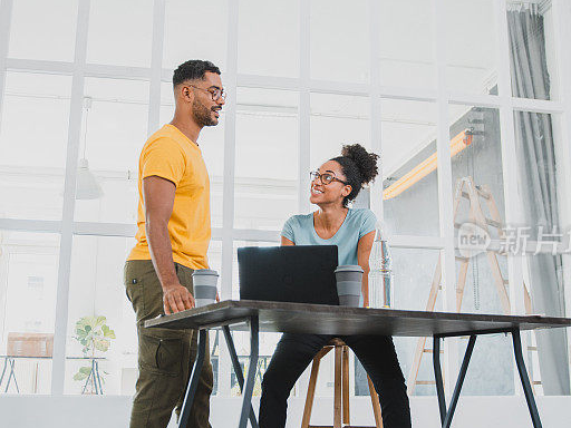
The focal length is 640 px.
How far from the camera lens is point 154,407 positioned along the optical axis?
2073 millimetres

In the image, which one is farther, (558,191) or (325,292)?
(558,191)

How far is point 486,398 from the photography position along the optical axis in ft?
11.2

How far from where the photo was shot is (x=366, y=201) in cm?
355

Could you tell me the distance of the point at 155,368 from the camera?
209 centimetres

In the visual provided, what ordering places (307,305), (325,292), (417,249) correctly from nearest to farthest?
(307,305), (325,292), (417,249)

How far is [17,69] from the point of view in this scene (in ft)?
10.9

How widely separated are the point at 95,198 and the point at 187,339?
1.40 meters

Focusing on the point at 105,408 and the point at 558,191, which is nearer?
the point at 105,408

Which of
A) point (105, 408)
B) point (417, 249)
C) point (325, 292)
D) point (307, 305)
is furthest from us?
point (417, 249)

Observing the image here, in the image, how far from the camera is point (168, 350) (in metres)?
2.10

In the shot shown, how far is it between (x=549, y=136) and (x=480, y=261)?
913 mm

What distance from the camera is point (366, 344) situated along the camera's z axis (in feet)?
7.26

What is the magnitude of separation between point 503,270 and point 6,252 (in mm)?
2678

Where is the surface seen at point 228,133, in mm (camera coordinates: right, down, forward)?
(-305, -426, 3415)

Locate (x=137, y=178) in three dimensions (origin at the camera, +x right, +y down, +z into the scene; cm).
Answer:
(-71, -17, 309)

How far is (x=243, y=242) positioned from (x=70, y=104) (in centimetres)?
114

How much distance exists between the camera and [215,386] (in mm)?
3199

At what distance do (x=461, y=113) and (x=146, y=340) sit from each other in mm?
2490

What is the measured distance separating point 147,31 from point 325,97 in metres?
1.03

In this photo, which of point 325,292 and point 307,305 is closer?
point 307,305

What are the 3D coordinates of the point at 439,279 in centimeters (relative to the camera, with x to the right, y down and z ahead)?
(85, 36, 357)

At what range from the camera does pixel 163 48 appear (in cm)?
348
